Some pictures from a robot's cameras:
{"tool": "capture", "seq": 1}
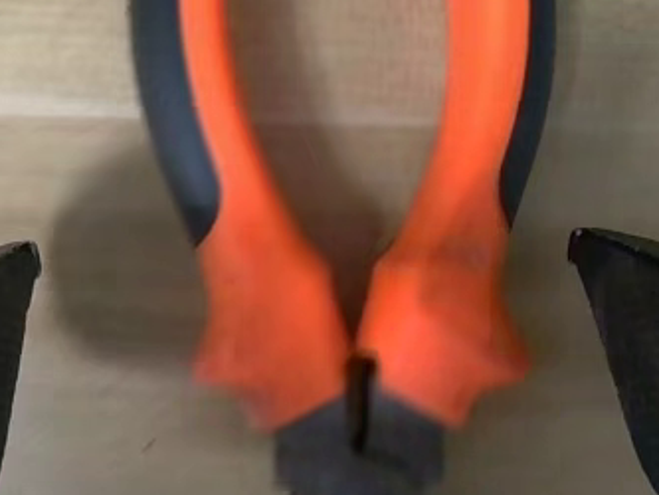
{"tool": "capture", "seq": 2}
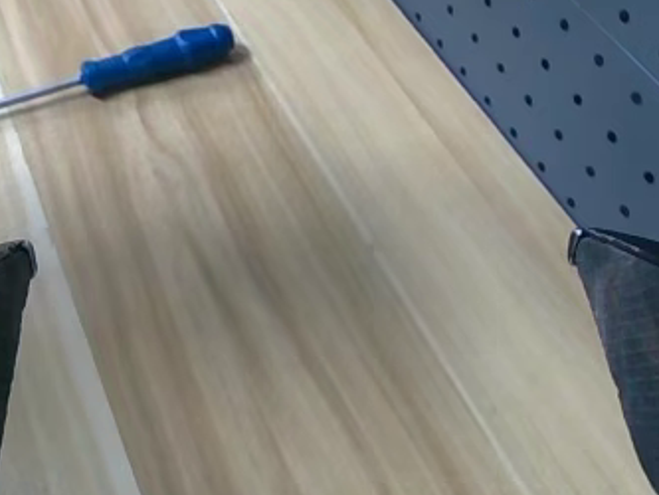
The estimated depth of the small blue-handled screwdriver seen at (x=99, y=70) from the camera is 397 mm.
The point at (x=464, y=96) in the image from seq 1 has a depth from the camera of 109 mm.
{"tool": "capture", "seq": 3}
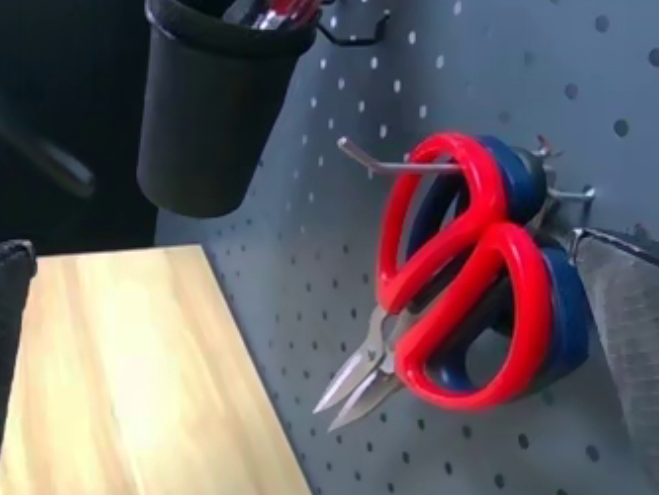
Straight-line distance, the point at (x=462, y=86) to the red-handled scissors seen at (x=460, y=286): 97 mm.
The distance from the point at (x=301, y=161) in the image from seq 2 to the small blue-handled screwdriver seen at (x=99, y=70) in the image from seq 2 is 118 mm.
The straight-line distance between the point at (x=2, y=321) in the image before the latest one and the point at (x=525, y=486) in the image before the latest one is 272 mm.
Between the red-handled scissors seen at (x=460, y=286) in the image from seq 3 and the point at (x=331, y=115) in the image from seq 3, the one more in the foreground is the red-handled scissors seen at (x=460, y=286) in the image from seq 3.
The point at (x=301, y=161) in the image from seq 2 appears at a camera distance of 396 mm.
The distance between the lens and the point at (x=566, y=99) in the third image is 258 mm.
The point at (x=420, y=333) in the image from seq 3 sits 259 mm from the camera.
